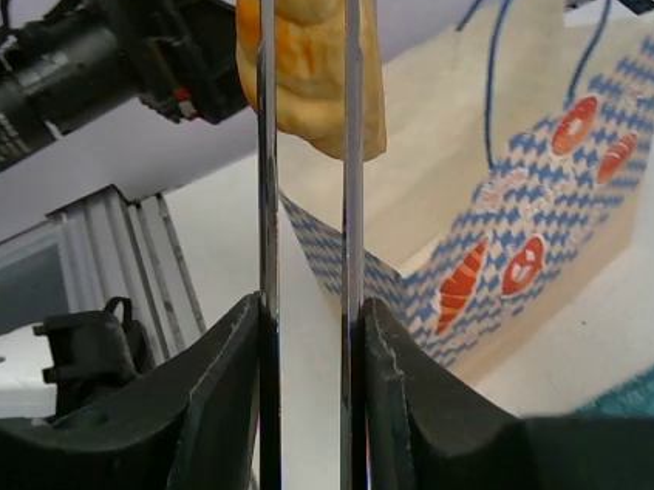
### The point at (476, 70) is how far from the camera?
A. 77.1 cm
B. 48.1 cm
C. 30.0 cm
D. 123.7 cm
B. 48.1 cm

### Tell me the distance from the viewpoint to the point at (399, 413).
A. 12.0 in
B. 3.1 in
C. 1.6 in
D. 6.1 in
B. 3.1 in

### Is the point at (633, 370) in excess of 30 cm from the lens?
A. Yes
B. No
A. Yes

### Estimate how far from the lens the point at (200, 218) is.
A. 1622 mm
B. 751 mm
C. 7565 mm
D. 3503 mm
B. 751 mm

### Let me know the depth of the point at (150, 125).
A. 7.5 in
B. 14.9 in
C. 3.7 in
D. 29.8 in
D. 29.8 in

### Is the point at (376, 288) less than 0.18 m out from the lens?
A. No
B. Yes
A. No

